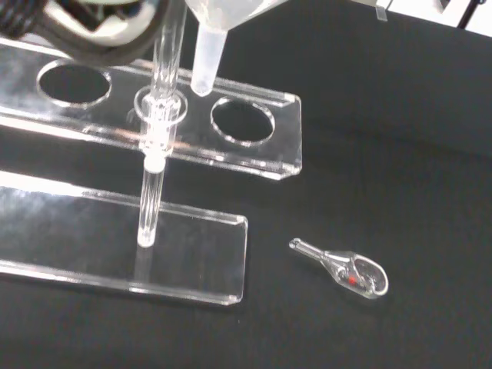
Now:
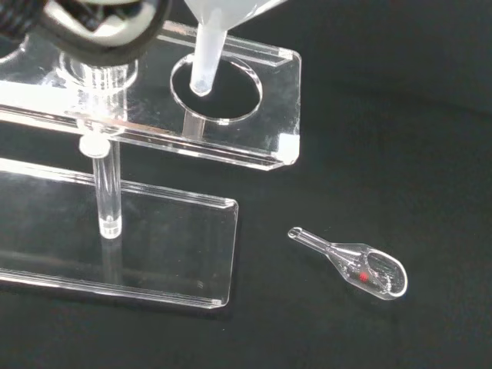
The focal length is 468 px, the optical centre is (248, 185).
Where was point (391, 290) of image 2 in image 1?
[375, 290]
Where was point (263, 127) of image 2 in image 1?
[276, 147]
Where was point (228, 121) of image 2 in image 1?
[250, 143]
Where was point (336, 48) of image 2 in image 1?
[324, 95]
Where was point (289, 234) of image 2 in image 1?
[290, 245]
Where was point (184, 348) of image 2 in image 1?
[207, 334]
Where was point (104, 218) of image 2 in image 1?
[143, 228]
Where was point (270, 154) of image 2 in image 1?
[281, 167]
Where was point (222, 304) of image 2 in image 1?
[237, 300]
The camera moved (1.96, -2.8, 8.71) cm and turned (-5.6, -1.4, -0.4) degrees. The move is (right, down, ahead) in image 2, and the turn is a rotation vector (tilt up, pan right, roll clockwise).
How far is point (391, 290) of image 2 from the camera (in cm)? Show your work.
In image 1: (375, 290)
Lens distortion: small
Without the rotation = (375, 290) rotated by (5.6, 1.4, 0.4) degrees = (385, 244)
Parallax in y = 244 - 290 = -46 px
Pixels from centre = 244 - 185 = 59 px
Depth = (focal length × move down - pixels from centre × move ahead) / parallax = (468 × (-2.8) - 59 × 8.71) / (-46) = (-1310.4 - 513.89) / (-46) = -1824.29 / (-46) = 39.7 cm
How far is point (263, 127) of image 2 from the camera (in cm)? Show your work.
In image 1: (276, 147)
Lens distortion: small
Without the rotation = (276, 147) rotated by (5.6, 1.4, 0.4) degrees = (288, 101)
Parallax in y = 101 - 127 = -26 px
Pixels from centre = 101 - 185 = -84 px
Depth = (focal length × move down - pixels from centre × move ahead) / parallax = (468 × (-2.8) - (-84) × 8.71) / (-26) = (-1310.4 - (-731.64)) / (-26) = -578.76 / (-26) = 22.3 cm
